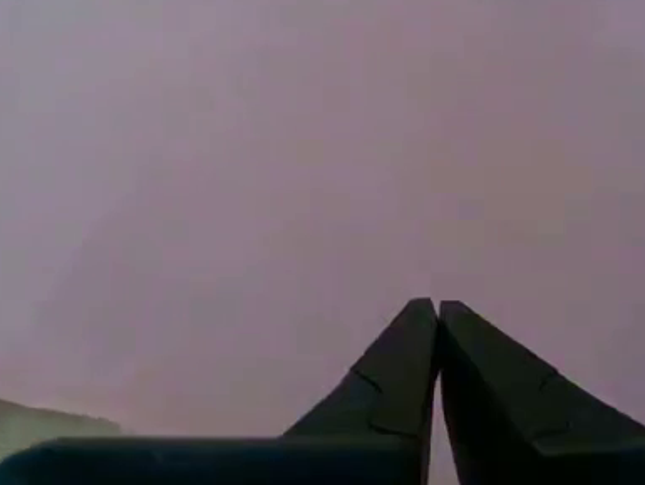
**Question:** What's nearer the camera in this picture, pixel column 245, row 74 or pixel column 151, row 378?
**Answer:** Pixel column 151, row 378

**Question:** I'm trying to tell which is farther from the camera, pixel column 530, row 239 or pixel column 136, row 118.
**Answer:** Pixel column 136, row 118

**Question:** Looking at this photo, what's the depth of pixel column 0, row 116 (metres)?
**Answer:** Around 0.20 metres

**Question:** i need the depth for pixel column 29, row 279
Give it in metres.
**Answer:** Around 0.17 metres

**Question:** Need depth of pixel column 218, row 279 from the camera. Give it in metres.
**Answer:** Around 0.17 metres

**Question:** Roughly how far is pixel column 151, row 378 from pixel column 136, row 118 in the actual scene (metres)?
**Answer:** Around 0.09 metres

